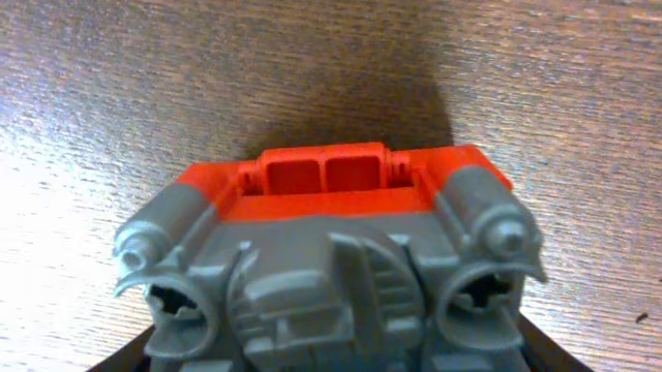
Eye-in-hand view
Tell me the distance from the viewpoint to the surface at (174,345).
6.4 centimetres
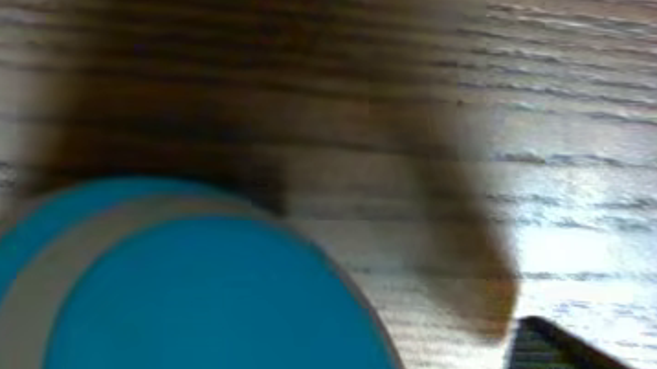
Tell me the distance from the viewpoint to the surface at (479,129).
9.2 centimetres
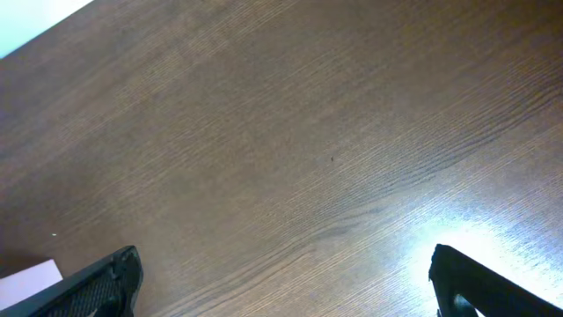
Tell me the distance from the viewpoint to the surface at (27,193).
36.6 centimetres
